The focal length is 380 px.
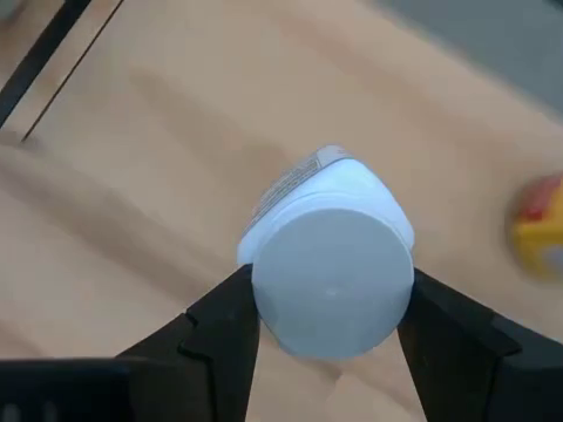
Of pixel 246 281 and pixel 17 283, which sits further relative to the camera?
pixel 17 283

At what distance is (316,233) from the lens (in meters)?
0.09

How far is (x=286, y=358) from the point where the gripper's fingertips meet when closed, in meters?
0.30

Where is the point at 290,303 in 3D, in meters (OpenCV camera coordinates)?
(0.002, 0.022, 0.089)

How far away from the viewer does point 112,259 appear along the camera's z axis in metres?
0.39

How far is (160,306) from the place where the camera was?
0.38 metres

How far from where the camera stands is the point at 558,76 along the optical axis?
1234 mm

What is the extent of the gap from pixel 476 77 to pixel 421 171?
0.08 m

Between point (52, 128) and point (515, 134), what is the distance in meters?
0.30

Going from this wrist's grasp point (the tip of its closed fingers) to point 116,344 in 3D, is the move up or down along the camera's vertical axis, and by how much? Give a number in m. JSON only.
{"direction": "down", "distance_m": 0.112}

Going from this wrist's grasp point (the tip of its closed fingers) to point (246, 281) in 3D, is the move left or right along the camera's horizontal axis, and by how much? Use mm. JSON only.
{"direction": "left", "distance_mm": 23}

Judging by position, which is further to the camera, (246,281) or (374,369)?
(374,369)

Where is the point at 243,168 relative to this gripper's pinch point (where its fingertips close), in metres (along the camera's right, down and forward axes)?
(-0.038, -0.046, 0.134)

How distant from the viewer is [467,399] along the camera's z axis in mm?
67

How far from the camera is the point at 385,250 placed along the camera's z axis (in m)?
0.09

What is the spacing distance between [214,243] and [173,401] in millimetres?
195

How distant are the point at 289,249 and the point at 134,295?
0.34 m

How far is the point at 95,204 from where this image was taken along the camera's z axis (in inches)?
15.39

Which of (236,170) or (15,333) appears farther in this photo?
(15,333)

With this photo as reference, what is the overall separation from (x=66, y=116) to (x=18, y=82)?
1.32 inches

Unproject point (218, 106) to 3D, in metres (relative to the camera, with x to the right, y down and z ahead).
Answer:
(-0.040, -0.067, 0.246)

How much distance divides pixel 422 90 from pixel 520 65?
1.28 m

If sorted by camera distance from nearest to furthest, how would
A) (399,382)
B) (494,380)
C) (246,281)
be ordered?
(494,380) < (246,281) < (399,382)

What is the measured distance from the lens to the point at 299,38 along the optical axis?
0.830 ft

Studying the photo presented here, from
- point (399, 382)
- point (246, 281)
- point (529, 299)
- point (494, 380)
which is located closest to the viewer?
point (494, 380)

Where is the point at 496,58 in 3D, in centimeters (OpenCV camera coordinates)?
(72.1, -51.2, 124.4)

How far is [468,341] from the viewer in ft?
0.22
